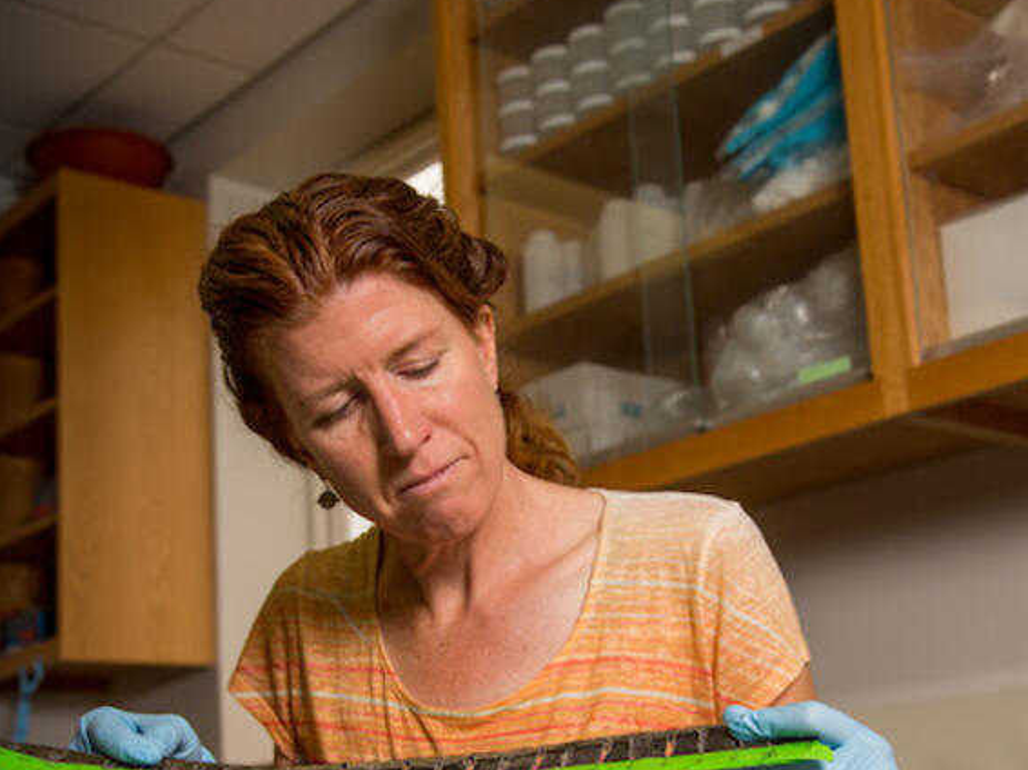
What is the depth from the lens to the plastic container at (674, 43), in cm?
196.3
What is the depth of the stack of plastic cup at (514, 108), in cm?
223.0
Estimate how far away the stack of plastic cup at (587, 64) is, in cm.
211.7
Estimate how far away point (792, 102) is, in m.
1.77
